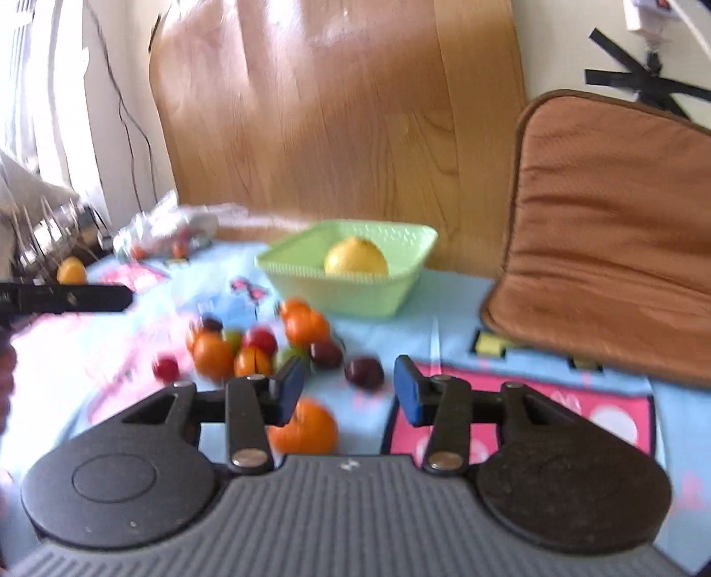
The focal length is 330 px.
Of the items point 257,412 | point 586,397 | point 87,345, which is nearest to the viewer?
point 257,412

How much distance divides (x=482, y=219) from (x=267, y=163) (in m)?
0.36

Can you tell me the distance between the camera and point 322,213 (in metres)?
0.53

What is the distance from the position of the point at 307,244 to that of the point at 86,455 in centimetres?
40.0

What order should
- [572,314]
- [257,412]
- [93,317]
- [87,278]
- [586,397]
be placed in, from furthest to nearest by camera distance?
[87,278]
[93,317]
[572,314]
[586,397]
[257,412]

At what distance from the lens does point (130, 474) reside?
44mm

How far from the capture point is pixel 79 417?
0.21 meters

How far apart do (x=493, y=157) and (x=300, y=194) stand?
0.31m

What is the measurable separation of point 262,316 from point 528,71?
1.307ft

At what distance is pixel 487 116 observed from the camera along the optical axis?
1.044 ft

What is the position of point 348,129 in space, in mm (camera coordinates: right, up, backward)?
(2, 211, -417)

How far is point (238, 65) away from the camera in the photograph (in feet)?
1.48

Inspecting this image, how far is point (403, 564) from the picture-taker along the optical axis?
33 millimetres

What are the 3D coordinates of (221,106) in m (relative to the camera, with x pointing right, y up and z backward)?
(-0.234, 0.332, -0.522)

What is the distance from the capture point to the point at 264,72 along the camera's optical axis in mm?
434

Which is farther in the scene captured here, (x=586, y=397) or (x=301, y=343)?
(x=301, y=343)

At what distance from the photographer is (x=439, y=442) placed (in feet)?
0.20

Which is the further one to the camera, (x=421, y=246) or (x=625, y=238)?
(x=421, y=246)

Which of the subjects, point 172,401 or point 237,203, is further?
point 237,203

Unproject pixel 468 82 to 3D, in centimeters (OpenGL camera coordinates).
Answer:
(13.5, 22.5, -30.1)

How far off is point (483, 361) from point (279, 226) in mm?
435

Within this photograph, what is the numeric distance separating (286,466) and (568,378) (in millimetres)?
239

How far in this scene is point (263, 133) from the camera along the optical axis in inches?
19.74
